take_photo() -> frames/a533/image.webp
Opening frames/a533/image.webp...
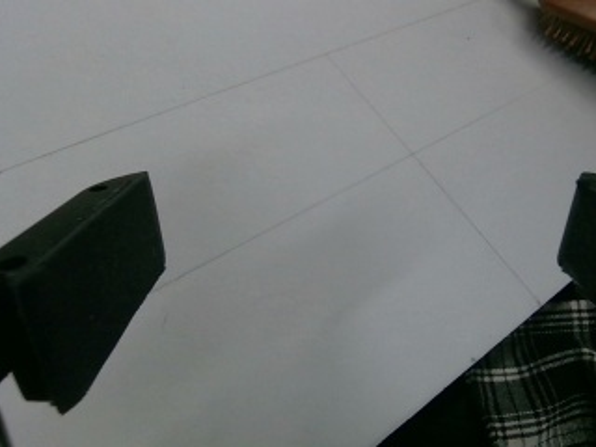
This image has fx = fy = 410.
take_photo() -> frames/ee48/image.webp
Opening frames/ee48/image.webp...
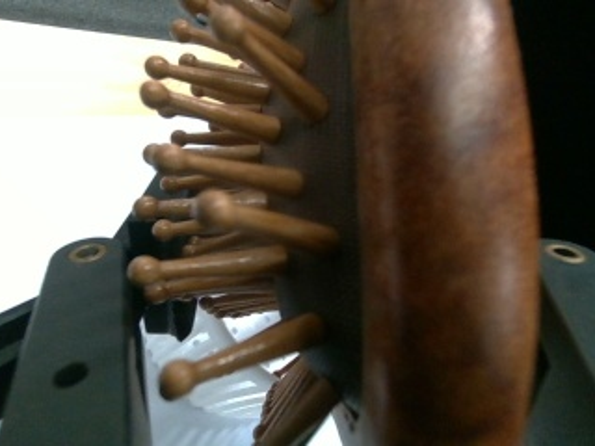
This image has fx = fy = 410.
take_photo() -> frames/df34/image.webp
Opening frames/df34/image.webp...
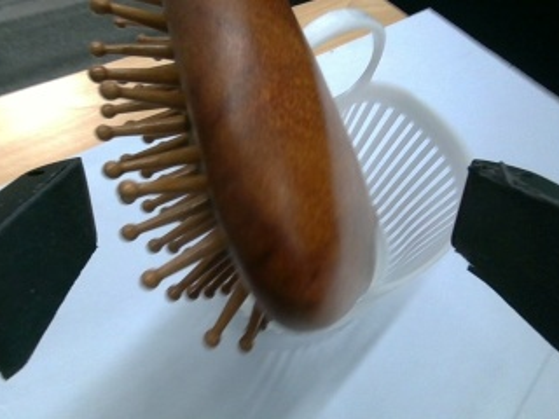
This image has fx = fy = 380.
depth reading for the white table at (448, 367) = 0.239 m
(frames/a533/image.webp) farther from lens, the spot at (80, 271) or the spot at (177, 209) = the spot at (177, 209)
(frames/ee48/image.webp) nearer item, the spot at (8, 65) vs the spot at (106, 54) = the spot at (8, 65)
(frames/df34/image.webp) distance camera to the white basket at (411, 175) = 0.231 m
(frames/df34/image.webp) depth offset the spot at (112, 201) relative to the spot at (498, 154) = -0.131 m
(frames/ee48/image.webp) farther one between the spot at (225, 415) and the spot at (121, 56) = the spot at (121, 56)
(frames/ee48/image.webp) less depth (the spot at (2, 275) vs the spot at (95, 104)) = the spot at (2, 275)
